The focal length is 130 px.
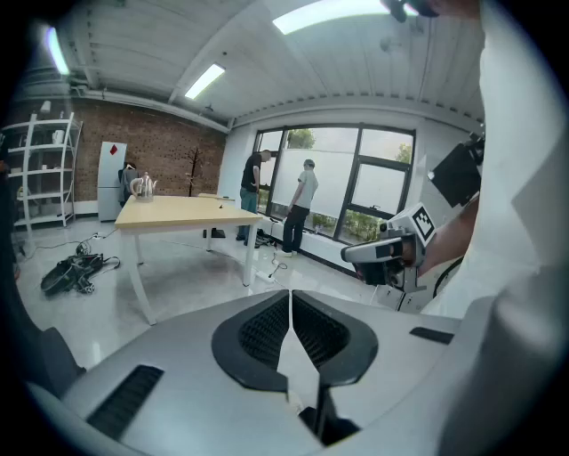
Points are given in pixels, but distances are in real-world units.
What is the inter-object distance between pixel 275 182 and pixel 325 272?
1.894 meters

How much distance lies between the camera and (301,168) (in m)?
2.276

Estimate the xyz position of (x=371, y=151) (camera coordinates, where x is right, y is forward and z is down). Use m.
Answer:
(1.294, 1.670, -1.136)

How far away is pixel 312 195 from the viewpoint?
1927 mm

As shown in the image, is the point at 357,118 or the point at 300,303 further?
the point at 357,118

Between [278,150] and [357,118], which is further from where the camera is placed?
[278,150]

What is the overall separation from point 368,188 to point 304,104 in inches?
68.15

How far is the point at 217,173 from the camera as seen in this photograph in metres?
3.134

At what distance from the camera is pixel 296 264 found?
5.644 feet

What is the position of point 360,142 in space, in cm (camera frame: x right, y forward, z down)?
(116.7, 173.0, -130.9)

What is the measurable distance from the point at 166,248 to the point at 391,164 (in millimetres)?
3115

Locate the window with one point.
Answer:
[373, 191]

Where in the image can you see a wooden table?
(179, 211)

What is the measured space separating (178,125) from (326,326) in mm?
3708

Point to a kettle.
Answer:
[141,185]

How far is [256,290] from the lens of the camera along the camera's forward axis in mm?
1068

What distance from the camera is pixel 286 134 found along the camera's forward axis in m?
2.380

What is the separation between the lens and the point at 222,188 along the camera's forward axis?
10.244 ft

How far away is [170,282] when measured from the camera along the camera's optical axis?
813 millimetres
